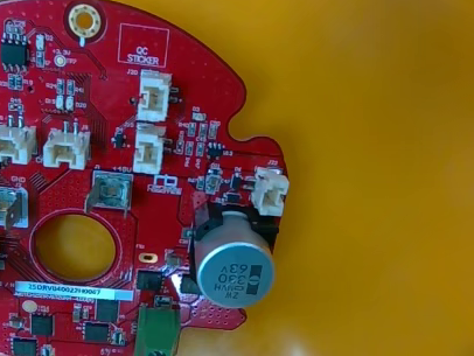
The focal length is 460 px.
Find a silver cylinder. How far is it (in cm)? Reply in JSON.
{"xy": [232, 262], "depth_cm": 8.9}
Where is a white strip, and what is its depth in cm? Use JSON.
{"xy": [19, 288], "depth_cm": 10.9}
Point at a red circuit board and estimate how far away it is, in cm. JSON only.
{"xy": [104, 78], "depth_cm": 9.0}
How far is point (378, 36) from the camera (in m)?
0.104
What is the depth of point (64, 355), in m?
0.118
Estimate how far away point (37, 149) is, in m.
0.095
